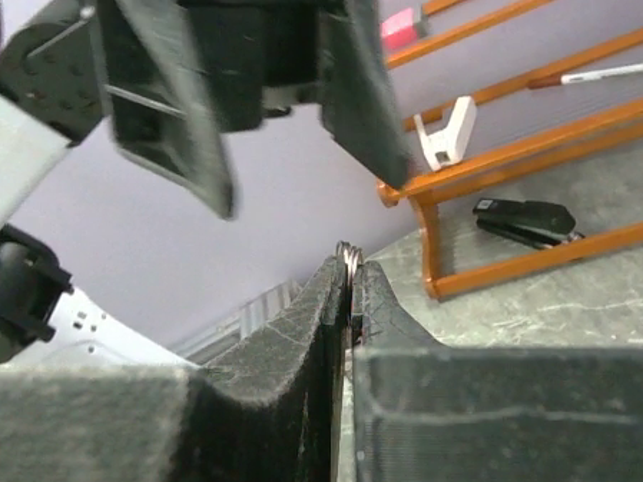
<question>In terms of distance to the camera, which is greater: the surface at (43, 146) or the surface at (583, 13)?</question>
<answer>the surface at (583, 13)</answer>
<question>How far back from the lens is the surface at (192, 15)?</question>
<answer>20.6 cm</answer>
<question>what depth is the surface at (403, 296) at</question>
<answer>75.0 cm</answer>
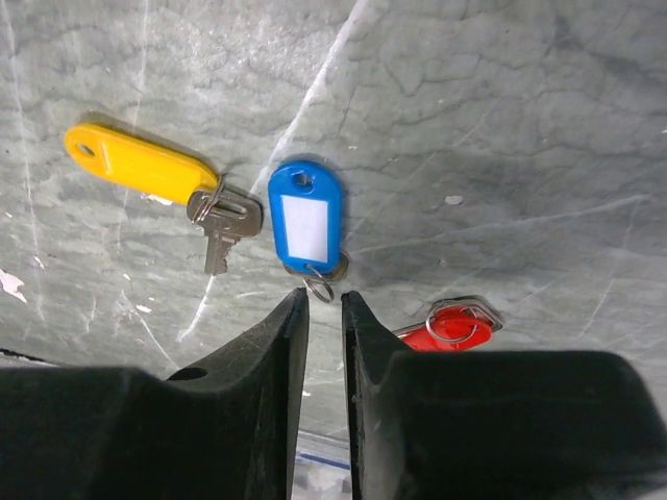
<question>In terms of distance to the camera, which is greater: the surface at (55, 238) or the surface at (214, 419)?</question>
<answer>the surface at (55, 238)</answer>
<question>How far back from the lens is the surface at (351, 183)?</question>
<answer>12.0 cm</answer>
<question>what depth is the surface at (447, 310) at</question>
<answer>15.4 cm</answer>
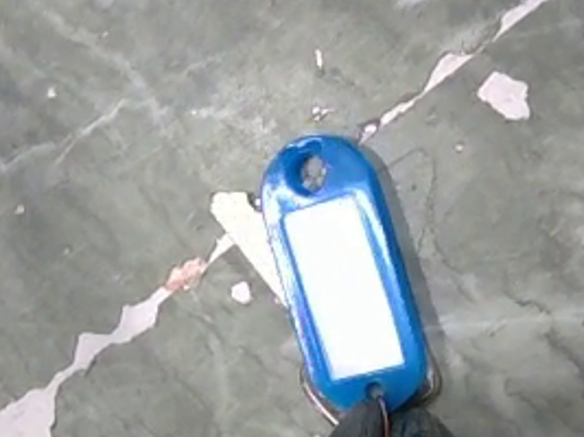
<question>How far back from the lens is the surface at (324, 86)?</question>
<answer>15.0 cm</answer>
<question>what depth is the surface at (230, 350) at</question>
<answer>16.5 cm</answer>
